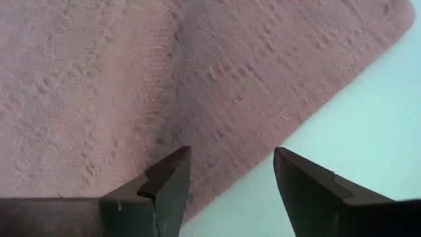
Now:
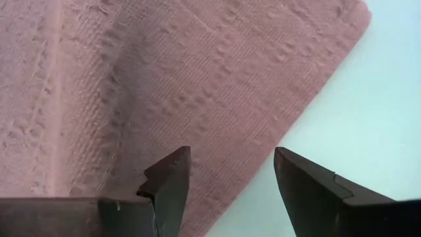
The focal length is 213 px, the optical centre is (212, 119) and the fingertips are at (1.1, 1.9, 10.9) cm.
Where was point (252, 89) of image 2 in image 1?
[290, 69]
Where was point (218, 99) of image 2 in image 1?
[258, 75]
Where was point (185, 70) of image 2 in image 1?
[232, 42]
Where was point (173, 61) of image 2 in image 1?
[224, 31]
